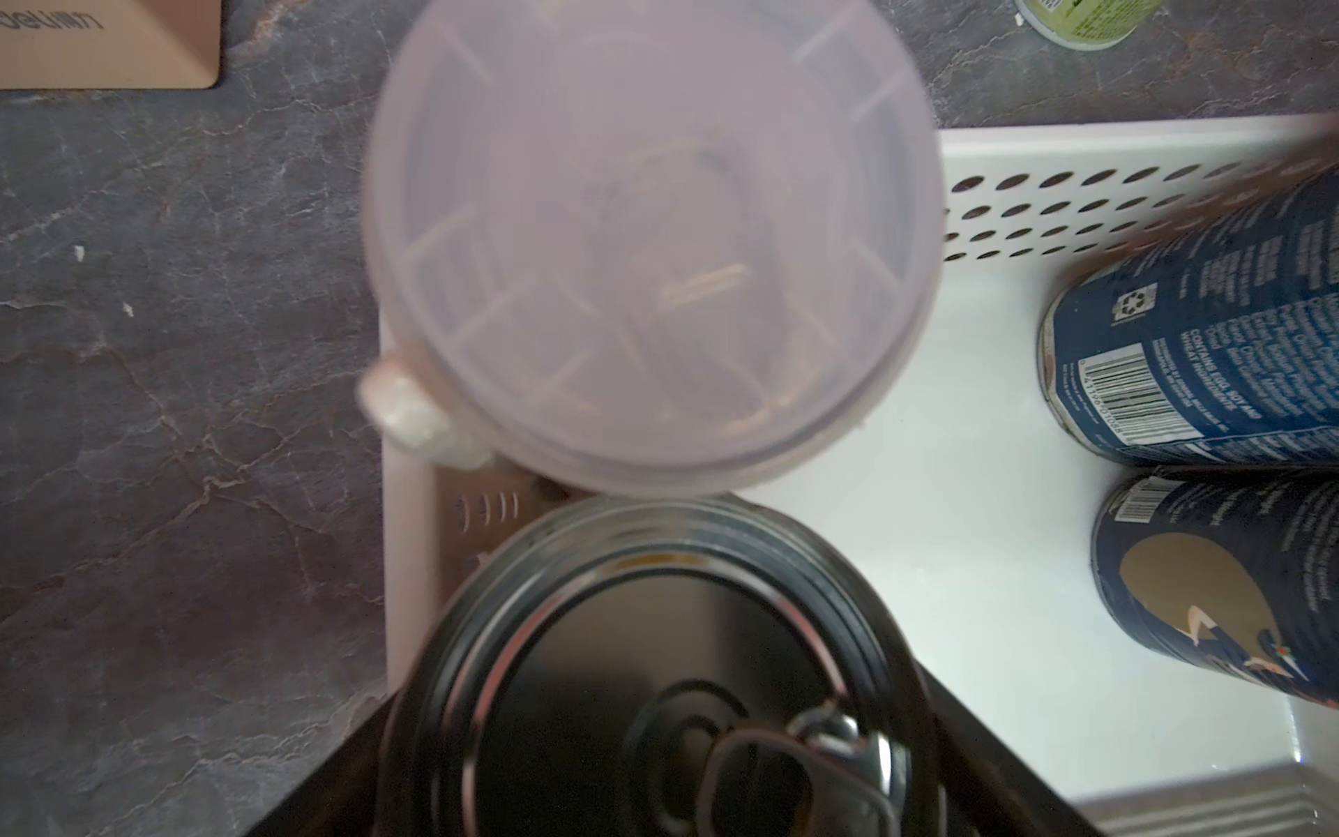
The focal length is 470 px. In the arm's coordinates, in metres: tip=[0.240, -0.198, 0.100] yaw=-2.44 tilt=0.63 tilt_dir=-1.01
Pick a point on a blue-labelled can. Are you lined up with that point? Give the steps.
Blue-labelled can: pixel (1215, 568)
Where the gripper would land if it went straight down: (642, 591)
Gap right in the picture ≈ 0.192 m
Gap up in the picture ≈ 0.010 m
Picture right, in the arm's axes = (cos(yaw), sin(yaw)) = (cos(-2.44), sin(-2.44)) = (-0.764, -0.645)
Picture up, in the arm's axes = (-sin(yaw), cos(yaw)) = (0.645, -0.764)
Move = gap right * picture right + gap up * picture up = 0.192 * (-0.764, -0.645) + 0.010 * (0.645, -0.764) = (-0.140, -0.131) m
Goal = tip + move = (0.240, -0.198) + (-0.140, -0.131) = (0.100, -0.329) m
Distance to move = sqrt((-0.140)^2 + (-0.131)^2) = 0.192 m
Lined up (within 0.02 m)? 0.192 >= 0.02, so no
